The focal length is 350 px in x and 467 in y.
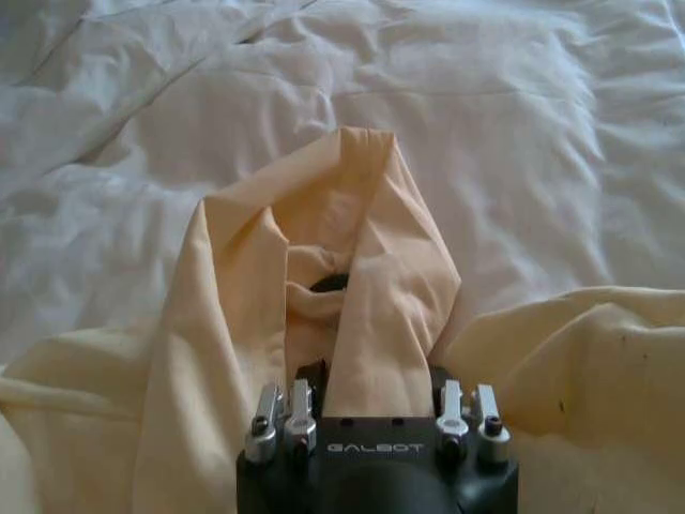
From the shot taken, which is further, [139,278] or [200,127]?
[200,127]

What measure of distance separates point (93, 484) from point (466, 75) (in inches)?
16.62

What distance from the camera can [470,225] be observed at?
0.26 meters

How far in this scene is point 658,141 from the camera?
0.894 feet

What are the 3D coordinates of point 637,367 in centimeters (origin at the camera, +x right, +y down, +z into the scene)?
(11.5, 3.1, 13.6)

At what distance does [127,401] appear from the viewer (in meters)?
0.19

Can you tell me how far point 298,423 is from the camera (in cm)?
12.5

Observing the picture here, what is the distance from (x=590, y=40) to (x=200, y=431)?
51.5 cm

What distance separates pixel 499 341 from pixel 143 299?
0.791ft

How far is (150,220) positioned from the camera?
0.32 meters

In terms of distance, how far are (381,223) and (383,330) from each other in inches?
2.86

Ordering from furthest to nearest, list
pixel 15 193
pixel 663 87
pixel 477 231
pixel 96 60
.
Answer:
pixel 96 60, pixel 15 193, pixel 663 87, pixel 477 231

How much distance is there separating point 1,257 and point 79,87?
0.757ft

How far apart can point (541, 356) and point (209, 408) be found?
0.512 ft

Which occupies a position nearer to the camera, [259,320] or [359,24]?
[259,320]

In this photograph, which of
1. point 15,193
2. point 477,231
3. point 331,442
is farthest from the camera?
point 15,193

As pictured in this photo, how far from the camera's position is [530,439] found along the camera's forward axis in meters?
0.16

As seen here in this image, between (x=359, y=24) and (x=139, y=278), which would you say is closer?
(x=139, y=278)

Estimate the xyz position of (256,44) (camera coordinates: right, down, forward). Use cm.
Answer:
(-14.6, -26.9, 56.6)

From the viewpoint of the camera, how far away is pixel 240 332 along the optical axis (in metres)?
0.20

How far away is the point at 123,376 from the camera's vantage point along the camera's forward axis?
201 mm

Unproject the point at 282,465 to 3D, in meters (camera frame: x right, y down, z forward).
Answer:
(-0.022, 0.052, 0.119)

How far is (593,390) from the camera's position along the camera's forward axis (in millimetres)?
148
